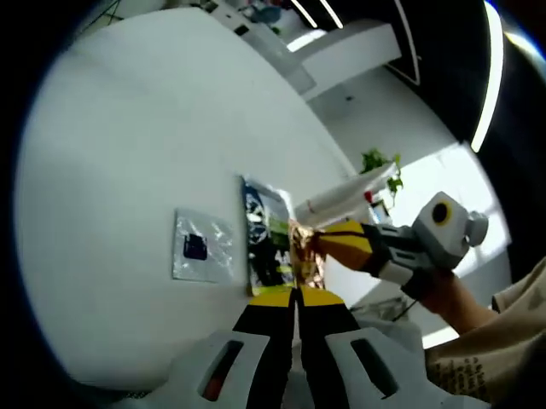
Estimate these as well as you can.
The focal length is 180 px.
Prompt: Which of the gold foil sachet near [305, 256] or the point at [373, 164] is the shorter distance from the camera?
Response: the gold foil sachet near [305, 256]

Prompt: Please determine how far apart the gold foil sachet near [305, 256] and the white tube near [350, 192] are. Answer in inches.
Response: around 6.4 in

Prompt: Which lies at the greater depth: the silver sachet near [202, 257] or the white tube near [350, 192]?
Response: the white tube

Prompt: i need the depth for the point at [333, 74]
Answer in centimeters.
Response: around 208.4 cm

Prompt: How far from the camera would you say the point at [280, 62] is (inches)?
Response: around 34.2 in

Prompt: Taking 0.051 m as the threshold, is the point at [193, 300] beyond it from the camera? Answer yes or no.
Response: yes

